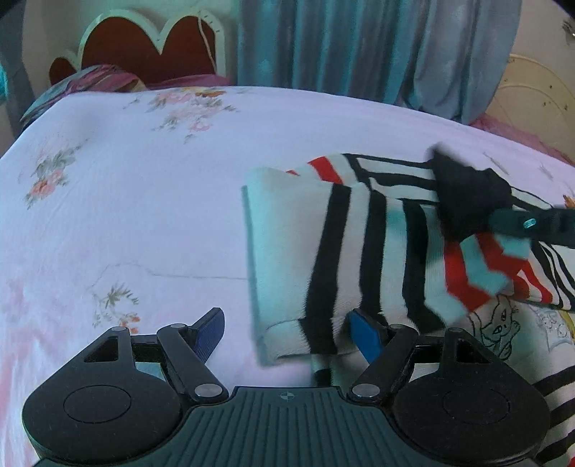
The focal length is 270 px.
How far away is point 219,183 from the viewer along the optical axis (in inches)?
9.93

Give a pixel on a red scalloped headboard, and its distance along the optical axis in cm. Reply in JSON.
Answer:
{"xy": [151, 50], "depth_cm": 105.0}

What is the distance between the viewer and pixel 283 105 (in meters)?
0.375

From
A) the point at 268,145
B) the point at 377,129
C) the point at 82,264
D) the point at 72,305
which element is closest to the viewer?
the point at 72,305

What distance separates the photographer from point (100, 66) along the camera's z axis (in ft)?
2.871

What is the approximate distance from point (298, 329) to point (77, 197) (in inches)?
10.66

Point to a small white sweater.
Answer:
[306, 230]

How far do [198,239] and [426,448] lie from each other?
20.3cm

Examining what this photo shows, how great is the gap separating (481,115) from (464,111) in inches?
7.52

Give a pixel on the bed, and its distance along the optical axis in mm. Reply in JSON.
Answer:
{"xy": [125, 198], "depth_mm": 232}

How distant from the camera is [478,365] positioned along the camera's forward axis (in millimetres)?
61

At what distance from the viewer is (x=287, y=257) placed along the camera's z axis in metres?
0.185

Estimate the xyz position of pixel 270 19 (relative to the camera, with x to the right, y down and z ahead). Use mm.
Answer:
(-87, -1115, 952)

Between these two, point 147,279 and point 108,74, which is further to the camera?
point 108,74

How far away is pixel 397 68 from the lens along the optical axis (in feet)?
3.459

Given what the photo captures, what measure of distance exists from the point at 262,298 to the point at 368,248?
0.285 feet

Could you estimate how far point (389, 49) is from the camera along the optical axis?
1013 millimetres

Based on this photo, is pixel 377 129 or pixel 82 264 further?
pixel 377 129

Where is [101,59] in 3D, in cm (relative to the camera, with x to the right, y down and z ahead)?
(-112.5, -114.3, 100.7)

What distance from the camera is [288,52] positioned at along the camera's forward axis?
1094 mm
